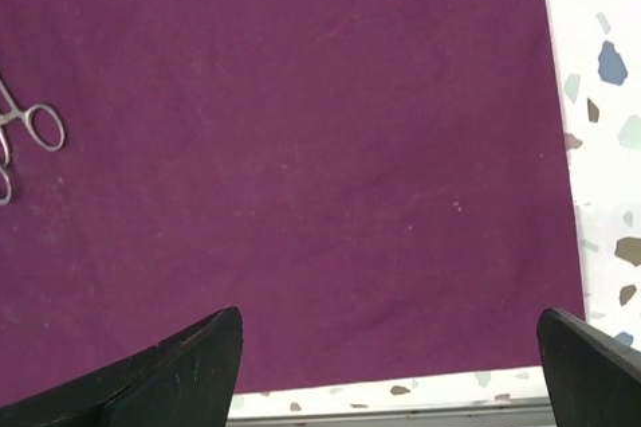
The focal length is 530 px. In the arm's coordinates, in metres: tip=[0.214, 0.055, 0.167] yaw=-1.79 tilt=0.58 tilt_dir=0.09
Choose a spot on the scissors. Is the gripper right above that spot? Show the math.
Scissors: at (12, 114)
Where the gripper would land: (448, 199)
Error right in the picture ~ -0.273 m
Error up in the picture ~ 0.045 m
Picture right, in the arm's axes = (cos(yaw), sin(yaw)) = (cos(-1.79), sin(-1.79)) = (-0.217, -0.976)
Picture up, in the arm's axes = (-sin(yaw), cos(yaw)) = (0.976, -0.217)
Move = error right * picture right + error up * picture up = -0.273 * (-0.217, -0.976) + 0.045 * (0.976, -0.217) = (0.103, 0.257) m
Target = tip + move = (0.214, 0.055) + (0.103, 0.257) = (0.317, 0.312) m
Length of the move = sqrt(0.103**2 + 0.257**2) = 0.277 m
Lined up (within 0.02 m)? 0.277 >= 0.02, so no
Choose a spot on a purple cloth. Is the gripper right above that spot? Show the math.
Purple cloth: at (310, 114)
Where the gripper would land: (448, 199)
Error right in the picture ~ -0.078 m
Error up in the picture ~ 0.045 m
Picture right, in the arm's axes = (cos(yaw), sin(yaw)) = (cos(-1.79), sin(-1.79)) = (-0.217, -0.976)
Picture up, in the arm's axes = (-sin(yaw), cos(yaw)) = (0.976, -0.217)
Move = error right * picture right + error up * picture up = -0.078 * (-0.217, -0.976) + 0.045 * (0.976, -0.217) = (0.061, 0.066) m
Target = tip + move = (0.214, 0.055) + (0.061, 0.066) = (0.275, 0.121) m
Length of the move = sqrt(0.061**2 + 0.066**2) = 0.090 m
Lined up (within 0.02 m)? 0.090 >= 0.02, so no
